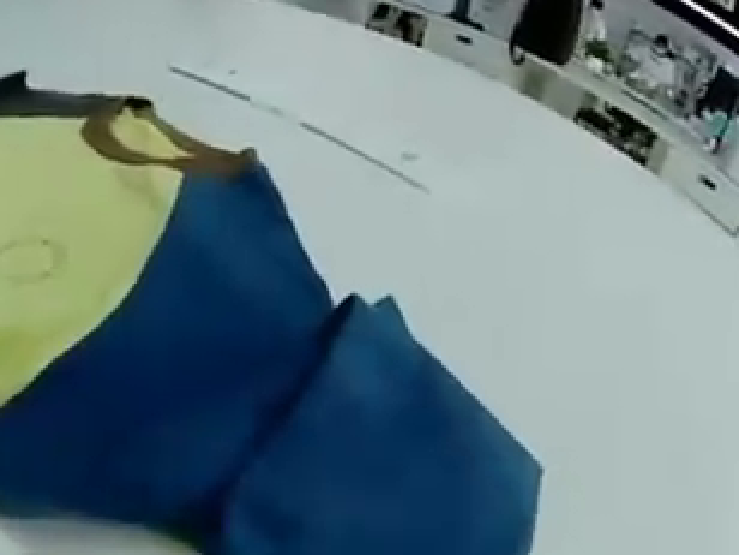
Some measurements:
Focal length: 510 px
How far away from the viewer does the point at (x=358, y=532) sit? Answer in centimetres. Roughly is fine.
11 cm.
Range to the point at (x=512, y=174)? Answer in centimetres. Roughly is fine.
43 cm.
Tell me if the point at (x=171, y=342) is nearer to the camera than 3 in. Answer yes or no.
No.
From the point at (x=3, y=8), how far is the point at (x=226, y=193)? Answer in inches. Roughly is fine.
36 in.
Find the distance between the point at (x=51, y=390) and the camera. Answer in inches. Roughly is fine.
5 in.
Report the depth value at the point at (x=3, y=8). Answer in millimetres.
712 mm.
